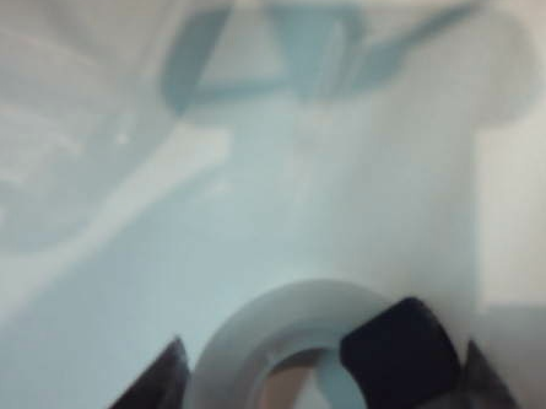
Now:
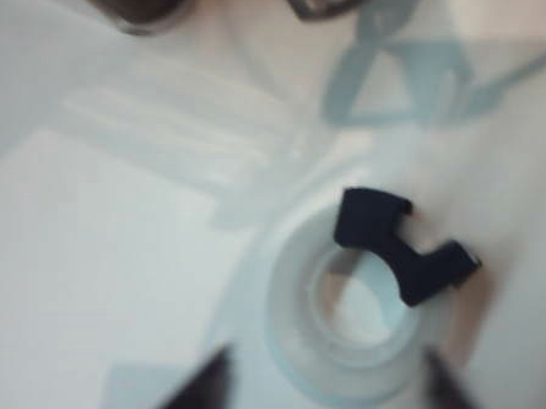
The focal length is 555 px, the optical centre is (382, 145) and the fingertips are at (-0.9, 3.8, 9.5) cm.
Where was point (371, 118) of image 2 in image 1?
[227, 89]
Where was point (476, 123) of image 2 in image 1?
[372, 97]
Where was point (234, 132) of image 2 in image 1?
[30, 108]
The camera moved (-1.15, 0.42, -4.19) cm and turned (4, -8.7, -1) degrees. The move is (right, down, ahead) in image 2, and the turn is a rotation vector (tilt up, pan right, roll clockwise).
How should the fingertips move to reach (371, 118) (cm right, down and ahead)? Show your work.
In image 1: (227, 89)
Lens distortion: small
Without the rotation = (227, 89) rotated by (-4, 8.7, 1) degrees = (316, 127)
Shift in x = 316 − 371 = -55 px
Pixels from centre = 316 − 382 = -66 px
Depth = (focal length × move right − pixels from centre × move ahead) / shift = (555 × (-1.15) − (-66) × (-4.19)) / (-55) = (-638.25 − 276.54) / (-55) = -914.79 / (-55) = 16.6 cm
Right of the camera = (x − centre x) × depth / focal length = (371 − 382) × 16.6 / 555 = -0.3 cm
Down from the camera = (y − centre y) × depth / focal length = (118 − 145) × 16.6 / 555 = -0.8 cm
Offset = (right, down, depth) − fingertips = (-0.3, -0.8, 16.6) − (-0.9, 3.8, 9.5) = (0.6, -4.6, 7.1) cm
If I closed now, would that point be between the fingertips? no
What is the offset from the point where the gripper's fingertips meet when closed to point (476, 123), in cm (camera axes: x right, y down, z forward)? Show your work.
In image 1: (372, 97)
Lens distortion: small
Without the rotation = (372, 97) rotated by (-4, 8.7, 1) degrees = (457, 136)
Shift in x = 457 − 476 = -19 px
Pixels from centre = 457 − 382 = 75 px
Depth = (focal length × move right − pixels from centre × move ahead) / shift = (555 × (-1.15) − 75 × (-4.19)) / (-19) = (-638.25 − (-314.25)) / (-19) = -324 / (-19) = 17.1 cm
Right of the camera = (x − centre x) × depth / focal length = (476 − 382) × 17.1 / 555 = 2.9 cm
Down from the camera = (y − centre y) × depth / focal length = (123 − 145) × 17.1 / 555 = -0.7 cm
Offset = (right, down, depth) − fingertips = (2.9, -0.7, 17.1) − (-0.9, 3.8, 9.5) = (3.8, -4.5, 7.6) cm
If I closed now, would that point be between the fingertips? no
